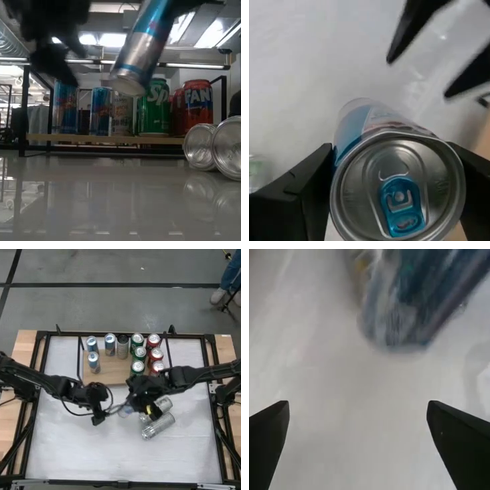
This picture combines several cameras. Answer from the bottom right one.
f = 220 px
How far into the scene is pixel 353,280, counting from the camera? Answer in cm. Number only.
29.1
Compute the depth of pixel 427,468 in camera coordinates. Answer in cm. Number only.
25.9
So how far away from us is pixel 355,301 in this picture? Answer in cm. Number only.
28.4
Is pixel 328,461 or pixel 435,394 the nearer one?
pixel 328,461
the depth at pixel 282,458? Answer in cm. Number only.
19.9
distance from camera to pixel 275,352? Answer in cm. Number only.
22.5
